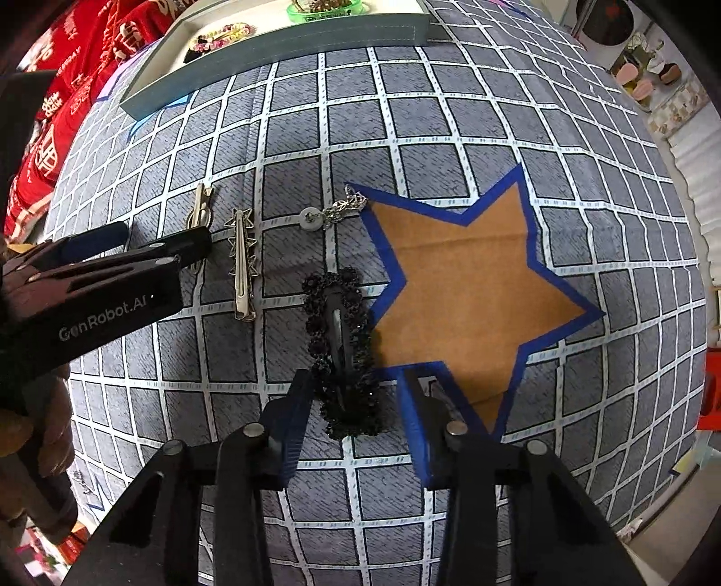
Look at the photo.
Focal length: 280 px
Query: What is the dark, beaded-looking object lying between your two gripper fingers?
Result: It is a black hair clip with a decorated edge.
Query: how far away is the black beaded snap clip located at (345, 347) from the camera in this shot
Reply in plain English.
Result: Its depth is about 12.3 centimetres.
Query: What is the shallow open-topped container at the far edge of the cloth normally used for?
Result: Holding small items
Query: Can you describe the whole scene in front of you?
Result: I see a grey cloth with a white grid pattern and a large orange-brown star outlined in blue. Several hair clips lie on it, and a shallow tray holding small colourful items sits at the far edge. Red patterned material is at the upper left, and gripper parts reach in from the left and bottom.
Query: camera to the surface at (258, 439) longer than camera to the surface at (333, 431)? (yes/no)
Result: No
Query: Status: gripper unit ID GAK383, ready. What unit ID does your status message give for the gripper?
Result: GAK383
